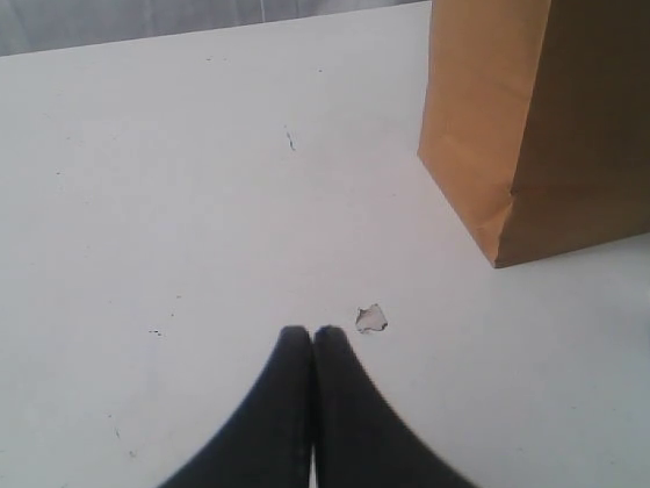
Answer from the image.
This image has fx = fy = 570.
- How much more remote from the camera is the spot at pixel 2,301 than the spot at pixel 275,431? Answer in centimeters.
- around 33 cm
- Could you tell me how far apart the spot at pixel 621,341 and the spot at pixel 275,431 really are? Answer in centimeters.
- around 35 cm
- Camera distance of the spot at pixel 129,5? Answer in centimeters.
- around 74 cm
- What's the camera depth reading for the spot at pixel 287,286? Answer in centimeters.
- around 41 cm
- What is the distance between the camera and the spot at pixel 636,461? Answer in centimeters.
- around 32 cm
